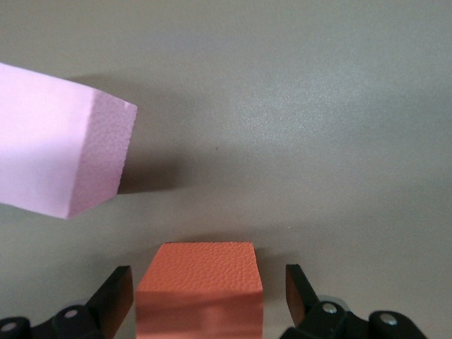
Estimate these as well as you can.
If I want the fingers aimed exactly at the purple block seen at <66, 130>, how do I shift them without going forward?
A. right by 5.7cm, down by 8.2cm B. left by 5.7cm, up by 8.2cm C. left by 5.7cm, down by 8.2cm D. right by 5.7cm, up by 8.2cm
-> B
What's the distance to the orange block seen at <200, 289> from the camera position?
A. 6.3cm B. 12.5cm
-> B
State the lateral offset of the orange block seen at <200, 289> with respect to the gripper tips.
-> Left by 0.2cm
The purple block seen at <66, 130> is how far from the camera?
A. 22.1cm B. 11.4cm
-> B
